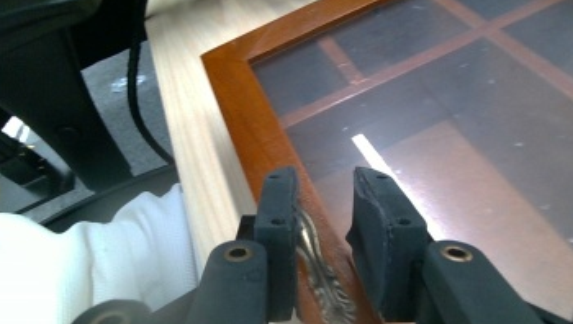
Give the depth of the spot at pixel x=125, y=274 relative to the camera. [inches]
Roughly 11.0 in from the viewpoint.
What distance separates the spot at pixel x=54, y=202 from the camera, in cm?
I'd estimate 129.7 cm.
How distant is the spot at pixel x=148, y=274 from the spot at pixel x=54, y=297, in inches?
roughly 2.5 in
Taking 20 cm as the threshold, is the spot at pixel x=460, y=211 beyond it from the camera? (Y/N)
N
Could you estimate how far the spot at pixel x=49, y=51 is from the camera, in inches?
It's roughly 13.5 in from the lens.
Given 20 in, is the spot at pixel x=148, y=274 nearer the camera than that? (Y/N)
Y
